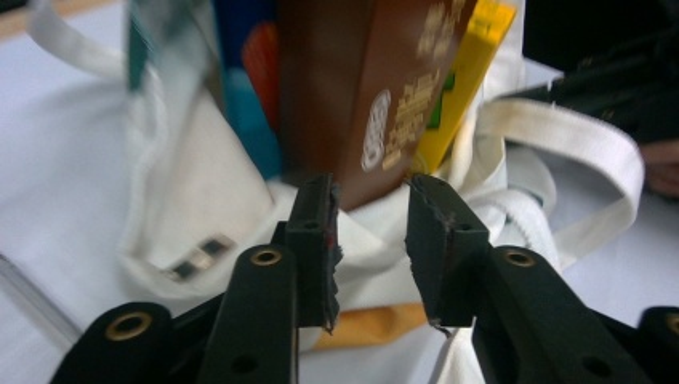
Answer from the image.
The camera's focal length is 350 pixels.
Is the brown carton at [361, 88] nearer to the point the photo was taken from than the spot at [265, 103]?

Yes.

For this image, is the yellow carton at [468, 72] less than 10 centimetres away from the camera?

No.

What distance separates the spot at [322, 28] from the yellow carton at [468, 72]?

Approx. 78 millimetres.

